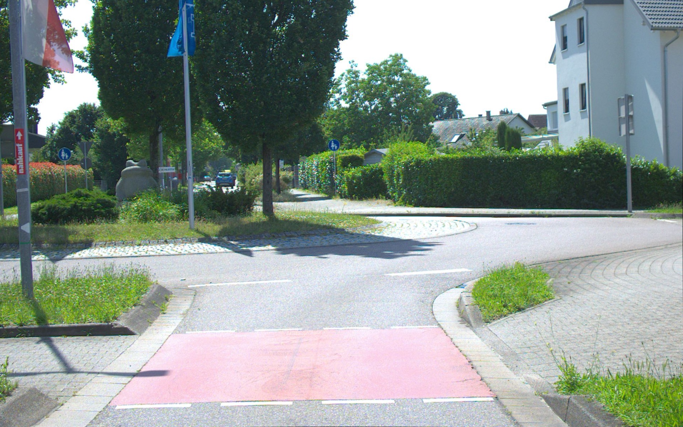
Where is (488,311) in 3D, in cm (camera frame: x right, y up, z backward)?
(164, -112, -1337)

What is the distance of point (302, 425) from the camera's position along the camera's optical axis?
7793 millimetres

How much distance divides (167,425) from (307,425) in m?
0.91

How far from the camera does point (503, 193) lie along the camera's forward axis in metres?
45.1

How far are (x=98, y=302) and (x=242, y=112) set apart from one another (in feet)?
51.6

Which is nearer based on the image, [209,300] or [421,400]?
[421,400]

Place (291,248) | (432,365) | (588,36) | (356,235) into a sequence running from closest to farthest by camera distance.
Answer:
(432,365)
(291,248)
(356,235)
(588,36)

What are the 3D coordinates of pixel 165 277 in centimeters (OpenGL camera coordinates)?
(-269, -105, -1883)

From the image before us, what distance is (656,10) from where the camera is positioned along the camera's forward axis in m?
46.6

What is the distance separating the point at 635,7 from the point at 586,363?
4311 centimetres

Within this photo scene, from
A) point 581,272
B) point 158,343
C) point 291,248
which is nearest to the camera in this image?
point 158,343

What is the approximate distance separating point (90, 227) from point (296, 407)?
18743mm

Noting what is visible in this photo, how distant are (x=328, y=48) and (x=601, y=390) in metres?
20.6

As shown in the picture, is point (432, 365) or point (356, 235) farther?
point (356, 235)

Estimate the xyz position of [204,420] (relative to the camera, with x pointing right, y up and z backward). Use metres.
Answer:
(-0.88, -1.38, -8.02)

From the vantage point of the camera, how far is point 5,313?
12.8 meters

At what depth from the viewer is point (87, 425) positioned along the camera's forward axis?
7.89 meters

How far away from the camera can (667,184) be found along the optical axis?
43.2 meters

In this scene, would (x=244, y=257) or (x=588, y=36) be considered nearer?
(x=244, y=257)

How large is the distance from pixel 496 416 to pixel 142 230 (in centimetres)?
1895

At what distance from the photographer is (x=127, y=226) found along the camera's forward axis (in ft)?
87.3

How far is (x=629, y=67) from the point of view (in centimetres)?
5108

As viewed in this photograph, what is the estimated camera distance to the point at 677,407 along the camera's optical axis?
686 cm
